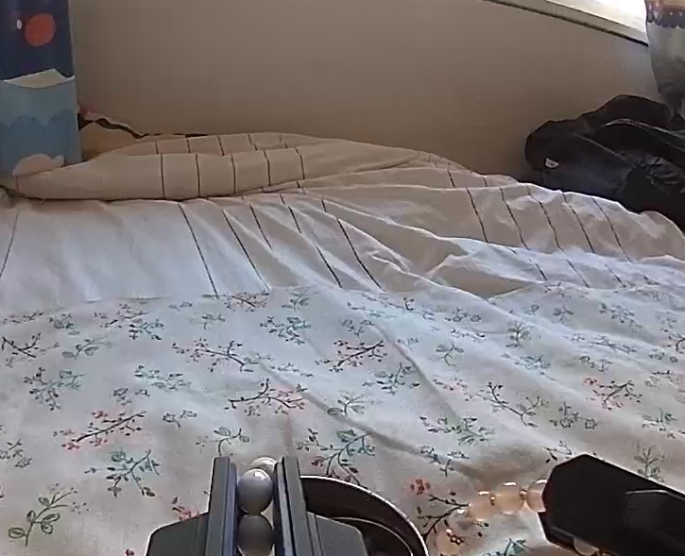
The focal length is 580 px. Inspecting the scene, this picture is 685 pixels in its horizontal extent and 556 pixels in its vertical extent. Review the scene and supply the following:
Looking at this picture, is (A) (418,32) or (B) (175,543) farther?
(A) (418,32)

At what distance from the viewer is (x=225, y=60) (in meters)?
1.035

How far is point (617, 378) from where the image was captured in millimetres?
445

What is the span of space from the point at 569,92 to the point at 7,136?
1.170m

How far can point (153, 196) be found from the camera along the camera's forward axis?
0.856 metres

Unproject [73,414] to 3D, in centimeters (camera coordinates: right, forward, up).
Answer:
(-17.9, 35.4, -9.1)

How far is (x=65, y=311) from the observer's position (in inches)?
20.14

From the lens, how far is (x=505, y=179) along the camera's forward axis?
917mm

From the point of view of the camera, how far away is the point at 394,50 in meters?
1.122

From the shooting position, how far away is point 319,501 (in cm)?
27.8

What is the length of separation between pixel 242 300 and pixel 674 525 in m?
0.504

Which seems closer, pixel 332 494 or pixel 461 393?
pixel 332 494

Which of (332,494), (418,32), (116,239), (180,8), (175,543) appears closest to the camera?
(175,543)

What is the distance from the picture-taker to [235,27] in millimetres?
1024

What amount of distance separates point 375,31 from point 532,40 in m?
0.378

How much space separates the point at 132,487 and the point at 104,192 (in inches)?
25.27

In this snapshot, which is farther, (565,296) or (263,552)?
(565,296)

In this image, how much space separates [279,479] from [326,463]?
23.5cm

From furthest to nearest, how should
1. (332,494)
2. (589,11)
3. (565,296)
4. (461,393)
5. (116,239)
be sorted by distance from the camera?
1. (589,11)
2. (116,239)
3. (565,296)
4. (461,393)
5. (332,494)

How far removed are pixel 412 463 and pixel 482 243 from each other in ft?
1.538

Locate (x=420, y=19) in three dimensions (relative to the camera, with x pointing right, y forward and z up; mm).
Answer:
(177, 1120, 534)

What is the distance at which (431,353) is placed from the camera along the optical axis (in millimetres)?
480

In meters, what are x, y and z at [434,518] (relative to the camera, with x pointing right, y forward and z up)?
(0.054, 0.298, -0.130)
